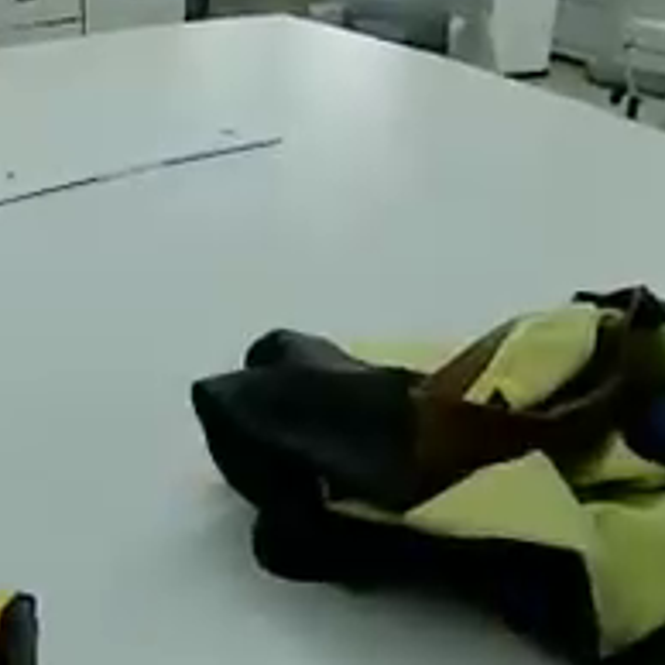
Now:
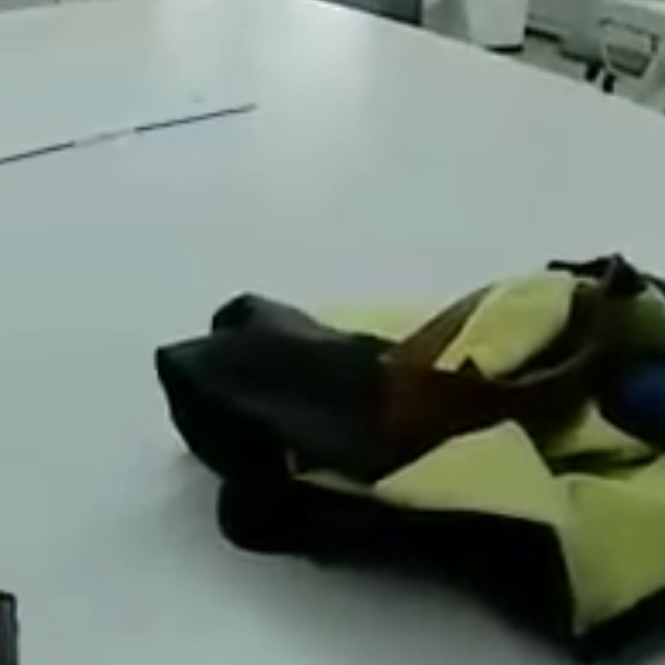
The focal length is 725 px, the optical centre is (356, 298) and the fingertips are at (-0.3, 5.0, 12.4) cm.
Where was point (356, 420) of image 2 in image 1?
[387, 451]
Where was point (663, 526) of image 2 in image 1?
out of view
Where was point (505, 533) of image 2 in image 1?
[533, 559]
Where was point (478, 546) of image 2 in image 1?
[506, 573]
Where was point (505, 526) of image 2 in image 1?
[533, 552]
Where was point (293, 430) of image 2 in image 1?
[326, 461]
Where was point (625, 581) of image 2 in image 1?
[649, 605]
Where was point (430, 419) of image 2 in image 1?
[459, 450]
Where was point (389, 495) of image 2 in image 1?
[419, 523]
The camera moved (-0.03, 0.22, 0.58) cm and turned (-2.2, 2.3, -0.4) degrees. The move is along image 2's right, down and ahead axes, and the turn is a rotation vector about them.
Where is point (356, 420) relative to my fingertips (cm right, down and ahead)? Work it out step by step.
In image 1: (387, 451)
Lens distortion: small
Corrected for the turn = (387, 451) rotated by (2.2, -2.3, 0.4) degrees = (357, 422)
Parallax in y = 422 - 420 = 2 px, too small to triangulate
Estimated depth ≈ 21.1 cm
Right of the camera = (x - centre x) * depth / focal length = (356 - 356) * 21.1 / 725 = 0.0 cm
Down from the camera = (y - centre y) * depth / focal length = (420 - 298) * 21.1 / 725 = 3.6 cm
Offset = (right, down, depth) - fingertips = (0.0, 3.6, 21.1) - (-0.3, 5.0, 12.4) = (0.3, -1.4, 8.7) cm
Between the fingers? no
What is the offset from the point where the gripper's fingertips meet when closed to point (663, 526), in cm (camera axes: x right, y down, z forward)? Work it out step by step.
In image 1: out of view, so can't triangulate
Estimated depth ≈ 19.6 cm
Right of the camera ≈ 9.2 cm
Down from the camera ≈ 6.8 cm
Offset = (right, down, depth) - fingertips = (9.2, 6.8, 19.6) - (-0.3, 5.0, 12.4) = (9.5, 1.8, 7.2) cm
Between the fingers? no
